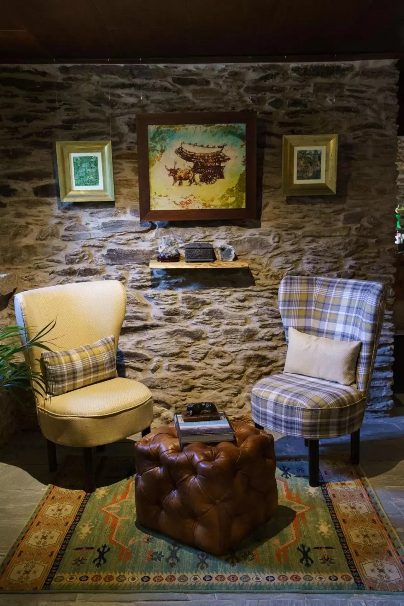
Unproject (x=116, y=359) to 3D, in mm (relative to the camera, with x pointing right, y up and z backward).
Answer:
(-644, -428, -3867)

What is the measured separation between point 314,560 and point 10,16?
10.5ft

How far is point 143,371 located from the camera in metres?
3.91

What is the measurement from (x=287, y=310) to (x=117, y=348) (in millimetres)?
1315

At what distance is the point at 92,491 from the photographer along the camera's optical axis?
9.68ft

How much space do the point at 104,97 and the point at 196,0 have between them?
119 cm

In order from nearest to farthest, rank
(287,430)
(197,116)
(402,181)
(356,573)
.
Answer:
(356,573)
(287,430)
(197,116)
(402,181)

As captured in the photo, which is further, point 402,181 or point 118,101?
point 402,181

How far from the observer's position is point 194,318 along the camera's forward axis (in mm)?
3867

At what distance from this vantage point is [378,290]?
3115 millimetres

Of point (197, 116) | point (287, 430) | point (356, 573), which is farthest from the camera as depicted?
point (197, 116)

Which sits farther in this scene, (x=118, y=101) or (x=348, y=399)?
(x=118, y=101)

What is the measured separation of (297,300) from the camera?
139 inches

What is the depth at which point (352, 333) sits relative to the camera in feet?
10.7

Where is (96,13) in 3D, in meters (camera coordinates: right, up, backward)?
(-0.59, 1.60, -2.83)

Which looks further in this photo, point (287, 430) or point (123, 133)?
point (123, 133)

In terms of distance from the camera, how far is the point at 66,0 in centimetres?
266

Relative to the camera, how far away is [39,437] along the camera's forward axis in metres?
3.76

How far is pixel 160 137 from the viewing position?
365 cm

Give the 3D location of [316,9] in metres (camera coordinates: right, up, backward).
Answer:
(0.63, 1.62, -2.82)

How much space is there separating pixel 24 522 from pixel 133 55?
3.01m

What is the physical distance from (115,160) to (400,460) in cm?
282

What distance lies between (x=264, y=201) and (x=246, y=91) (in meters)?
0.79
